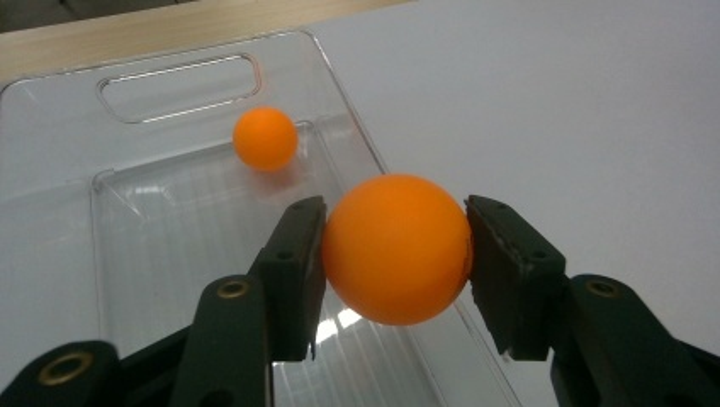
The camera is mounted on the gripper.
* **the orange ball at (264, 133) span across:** 3.8 cm
